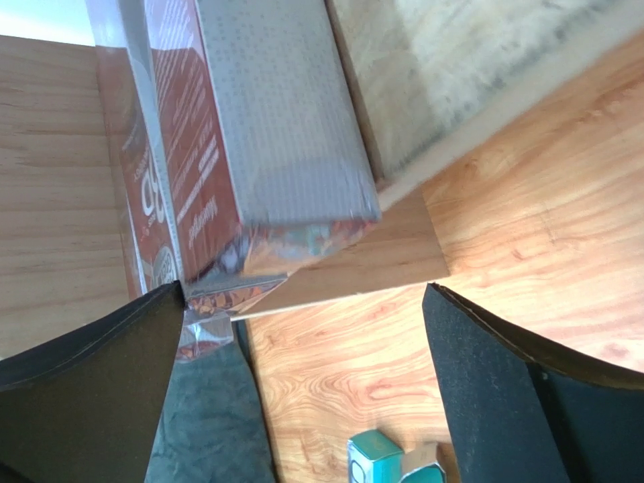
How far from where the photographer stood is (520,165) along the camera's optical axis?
11.99 inches

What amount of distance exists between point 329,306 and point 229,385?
34.1cm

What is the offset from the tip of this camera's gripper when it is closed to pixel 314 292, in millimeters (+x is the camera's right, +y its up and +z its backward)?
(2, -19, -153)

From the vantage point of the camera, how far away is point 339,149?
0.10 metres

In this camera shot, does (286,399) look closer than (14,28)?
No

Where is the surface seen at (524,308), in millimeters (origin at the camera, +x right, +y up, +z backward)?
(144, -48, -313)

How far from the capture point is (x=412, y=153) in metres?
0.10

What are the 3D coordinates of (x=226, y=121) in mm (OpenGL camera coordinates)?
(-21, 27, -96)

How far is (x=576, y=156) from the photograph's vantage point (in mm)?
271

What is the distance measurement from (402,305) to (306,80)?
349 millimetres

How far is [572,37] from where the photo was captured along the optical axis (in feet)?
0.23

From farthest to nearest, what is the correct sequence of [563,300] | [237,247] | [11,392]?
[563,300] > [237,247] > [11,392]

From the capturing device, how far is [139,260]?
209 millimetres

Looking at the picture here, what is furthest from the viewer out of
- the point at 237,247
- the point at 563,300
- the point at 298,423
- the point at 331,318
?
the point at 298,423

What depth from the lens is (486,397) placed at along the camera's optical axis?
0.319 ft

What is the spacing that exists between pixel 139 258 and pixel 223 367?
2.069 feet

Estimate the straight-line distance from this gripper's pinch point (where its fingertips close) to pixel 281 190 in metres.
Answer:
0.06

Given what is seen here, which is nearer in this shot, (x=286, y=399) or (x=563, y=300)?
(x=563, y=300)

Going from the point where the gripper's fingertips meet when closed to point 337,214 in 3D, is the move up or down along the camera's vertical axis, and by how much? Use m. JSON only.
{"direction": "up", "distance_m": 0.023}

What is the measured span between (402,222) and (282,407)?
19.00 inches

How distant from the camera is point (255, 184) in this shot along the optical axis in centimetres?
9.4

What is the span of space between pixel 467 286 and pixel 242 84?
300 mm

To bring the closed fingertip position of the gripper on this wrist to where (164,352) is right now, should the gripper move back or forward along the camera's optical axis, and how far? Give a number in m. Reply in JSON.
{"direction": "back", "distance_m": 0.023}

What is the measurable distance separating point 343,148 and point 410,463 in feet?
1.33

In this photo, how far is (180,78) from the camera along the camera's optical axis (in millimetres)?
121

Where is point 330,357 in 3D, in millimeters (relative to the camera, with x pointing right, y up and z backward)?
(11, -152, -568)

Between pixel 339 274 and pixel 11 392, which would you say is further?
pixel 339 274
